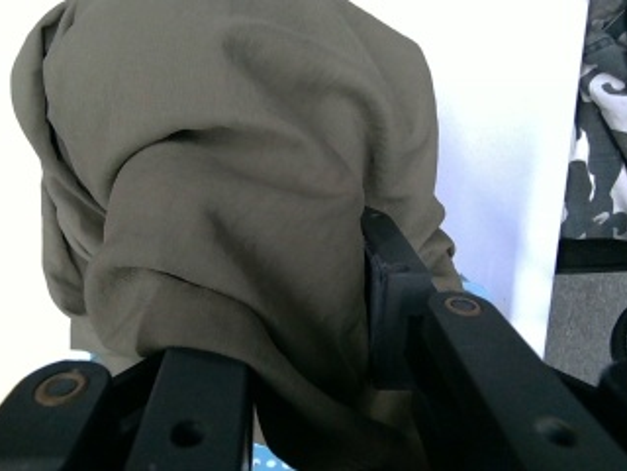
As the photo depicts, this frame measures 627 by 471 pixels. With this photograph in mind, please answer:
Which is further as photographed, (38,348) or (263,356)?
(38,348)

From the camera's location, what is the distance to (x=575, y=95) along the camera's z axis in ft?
1.06

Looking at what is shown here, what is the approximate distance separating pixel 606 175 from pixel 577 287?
66.6cm

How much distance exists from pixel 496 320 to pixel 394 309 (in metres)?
0.02

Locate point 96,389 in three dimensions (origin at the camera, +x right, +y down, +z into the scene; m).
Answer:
(-0.030, 0.022, 0.057)

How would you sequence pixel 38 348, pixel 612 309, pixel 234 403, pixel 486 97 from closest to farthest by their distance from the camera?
pixel 234 403, pixel 486 97, pixel 38 348, pixel 612 309

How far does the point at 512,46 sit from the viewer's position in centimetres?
31.6

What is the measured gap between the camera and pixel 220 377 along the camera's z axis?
2.44 inches

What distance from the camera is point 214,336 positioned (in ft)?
0.22

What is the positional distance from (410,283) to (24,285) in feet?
1.50

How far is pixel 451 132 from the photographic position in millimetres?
334

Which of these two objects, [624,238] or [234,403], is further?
[624,238]

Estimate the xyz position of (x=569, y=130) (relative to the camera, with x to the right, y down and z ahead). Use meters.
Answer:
(0.189, -0.078, 0.328)

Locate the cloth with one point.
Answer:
(232,177)

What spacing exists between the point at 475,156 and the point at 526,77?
0.07 metres

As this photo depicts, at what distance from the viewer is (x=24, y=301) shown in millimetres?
418

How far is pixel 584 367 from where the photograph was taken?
101.5 centimetres

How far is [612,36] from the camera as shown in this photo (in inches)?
14.83
